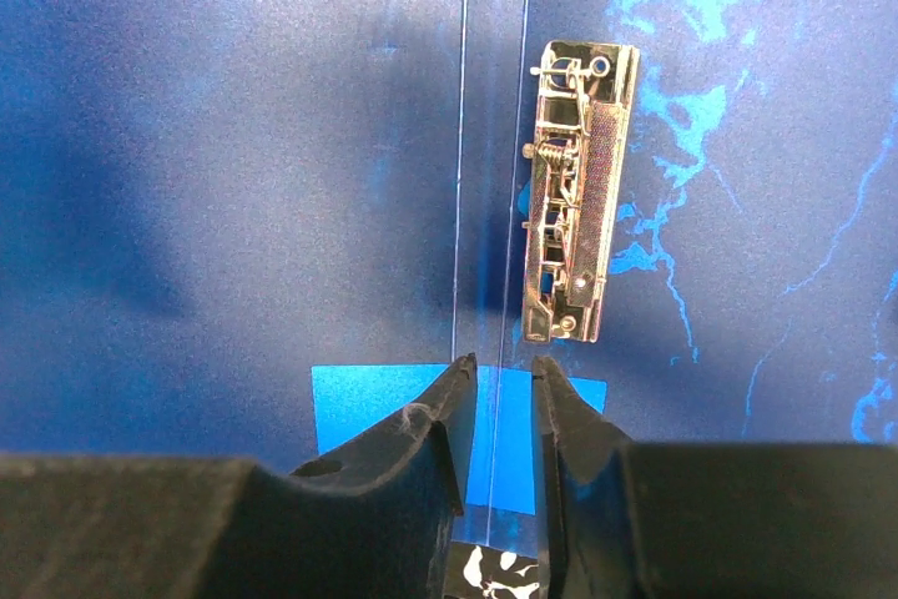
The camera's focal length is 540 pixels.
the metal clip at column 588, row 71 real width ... 2.8 centimeters.
